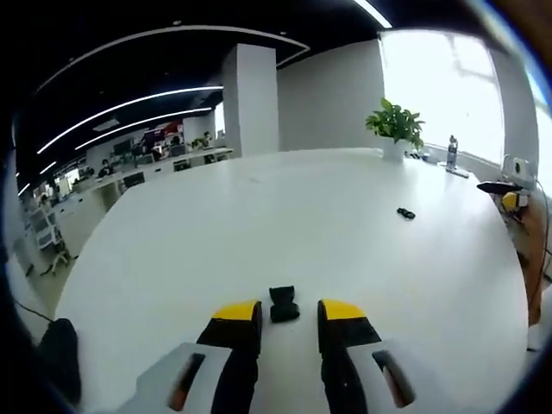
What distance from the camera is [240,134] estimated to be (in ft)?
7.847

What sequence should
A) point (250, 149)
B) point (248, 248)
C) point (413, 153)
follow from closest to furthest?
point (248, 248) < point (413, 153) < point (250, 149)

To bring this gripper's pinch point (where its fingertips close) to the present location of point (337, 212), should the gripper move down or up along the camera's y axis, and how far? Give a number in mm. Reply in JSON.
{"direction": "up", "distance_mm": 56}

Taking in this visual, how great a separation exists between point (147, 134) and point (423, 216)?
507.3 centimetres

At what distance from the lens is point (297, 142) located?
3278 mm

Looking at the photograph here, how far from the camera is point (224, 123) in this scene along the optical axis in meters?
2.645

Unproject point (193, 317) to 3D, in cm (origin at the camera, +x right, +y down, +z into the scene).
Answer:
(-6.8, 7.6, 10.9)

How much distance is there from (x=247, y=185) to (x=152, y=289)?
32.7 centimetres

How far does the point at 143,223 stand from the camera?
0.263 meters

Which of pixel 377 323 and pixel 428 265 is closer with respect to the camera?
pixel 377 323

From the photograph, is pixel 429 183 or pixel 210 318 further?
pixel 429 183

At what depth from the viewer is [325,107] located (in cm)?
252.9

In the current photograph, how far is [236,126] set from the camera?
238.7cm

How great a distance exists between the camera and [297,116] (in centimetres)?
307.4

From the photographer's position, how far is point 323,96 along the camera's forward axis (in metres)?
2.480

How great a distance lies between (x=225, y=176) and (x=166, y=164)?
65.18 inches

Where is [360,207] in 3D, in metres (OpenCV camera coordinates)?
(0.122, -0.014, 0.275)

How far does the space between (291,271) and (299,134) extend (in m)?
3.414

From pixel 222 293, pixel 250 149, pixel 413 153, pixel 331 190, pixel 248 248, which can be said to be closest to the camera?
pixel 222 293

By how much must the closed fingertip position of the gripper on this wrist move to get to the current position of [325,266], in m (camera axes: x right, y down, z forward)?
(0.041, -0.005, 0.037)

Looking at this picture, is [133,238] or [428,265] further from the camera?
[133,238]

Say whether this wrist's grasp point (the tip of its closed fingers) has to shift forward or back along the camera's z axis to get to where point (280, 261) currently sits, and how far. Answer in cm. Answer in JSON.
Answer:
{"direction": "forward", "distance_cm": 4.7}

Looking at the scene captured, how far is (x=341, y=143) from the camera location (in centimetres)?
256.0

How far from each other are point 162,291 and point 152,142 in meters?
4.947

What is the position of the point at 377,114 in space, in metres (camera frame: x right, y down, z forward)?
(0.550, -0.603, 0.853)

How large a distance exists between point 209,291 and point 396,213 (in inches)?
10.75

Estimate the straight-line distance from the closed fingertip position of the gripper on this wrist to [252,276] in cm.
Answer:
4.0
